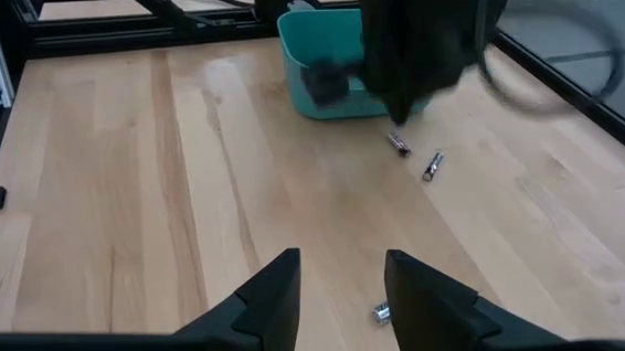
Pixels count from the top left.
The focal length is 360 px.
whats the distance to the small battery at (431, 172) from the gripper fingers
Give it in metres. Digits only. 0.312
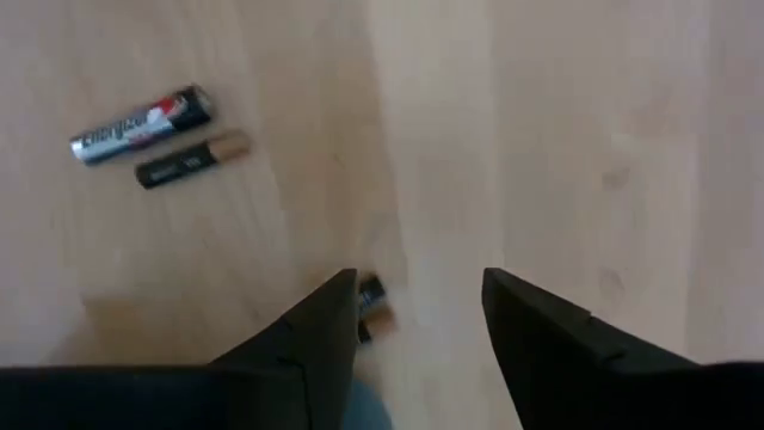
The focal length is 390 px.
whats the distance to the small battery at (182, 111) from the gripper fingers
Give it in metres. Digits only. 0.106
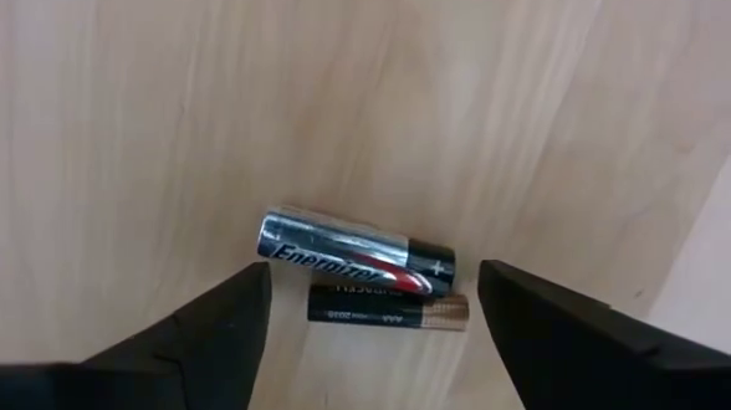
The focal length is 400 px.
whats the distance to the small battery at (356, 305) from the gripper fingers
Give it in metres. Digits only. 0.014
